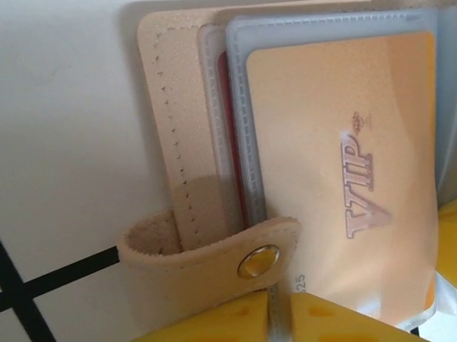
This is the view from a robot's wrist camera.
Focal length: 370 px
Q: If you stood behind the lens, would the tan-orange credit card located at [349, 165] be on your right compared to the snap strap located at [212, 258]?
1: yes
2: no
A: 1
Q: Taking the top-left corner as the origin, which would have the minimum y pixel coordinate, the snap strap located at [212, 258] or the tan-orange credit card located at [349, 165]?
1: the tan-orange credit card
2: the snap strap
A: 1
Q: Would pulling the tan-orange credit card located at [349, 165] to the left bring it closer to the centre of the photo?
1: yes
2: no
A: 1
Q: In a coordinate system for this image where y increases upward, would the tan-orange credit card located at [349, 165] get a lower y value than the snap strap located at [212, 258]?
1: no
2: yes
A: 1
